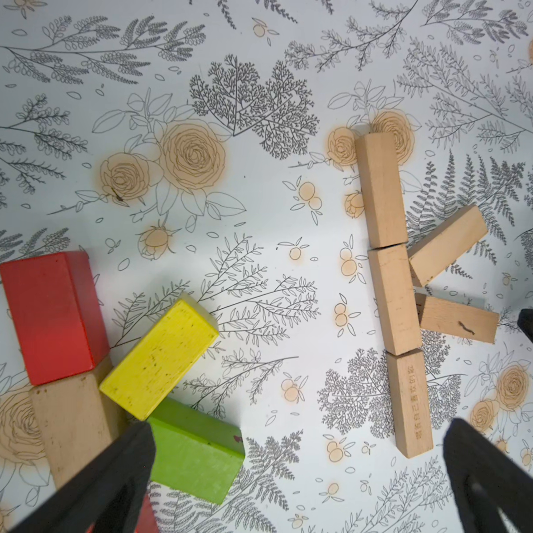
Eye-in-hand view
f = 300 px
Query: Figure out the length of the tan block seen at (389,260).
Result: 7.6 centimetres
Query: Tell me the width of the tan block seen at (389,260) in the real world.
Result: 2.7 centimetres
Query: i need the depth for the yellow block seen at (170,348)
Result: 16.2 centimetres
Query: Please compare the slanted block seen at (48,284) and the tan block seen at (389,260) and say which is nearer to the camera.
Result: the slanted block
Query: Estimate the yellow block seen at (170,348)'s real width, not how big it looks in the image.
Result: 2.8 centimetres
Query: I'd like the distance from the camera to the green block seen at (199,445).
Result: 16.8 centimetres
